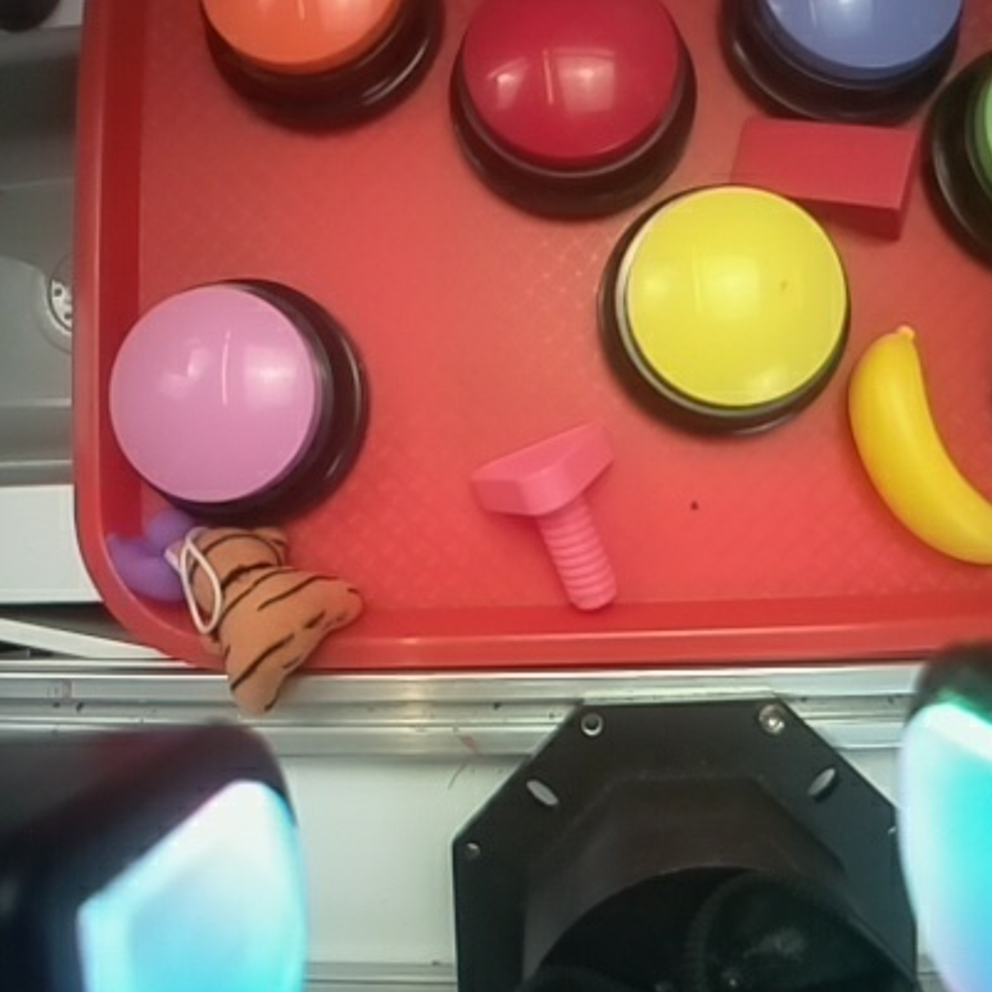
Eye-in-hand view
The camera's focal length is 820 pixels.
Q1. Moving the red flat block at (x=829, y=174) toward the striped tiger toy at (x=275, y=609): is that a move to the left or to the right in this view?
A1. Left.

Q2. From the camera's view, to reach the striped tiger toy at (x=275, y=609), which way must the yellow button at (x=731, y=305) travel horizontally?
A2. Left.

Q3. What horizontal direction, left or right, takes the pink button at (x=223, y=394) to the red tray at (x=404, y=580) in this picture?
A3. Right.

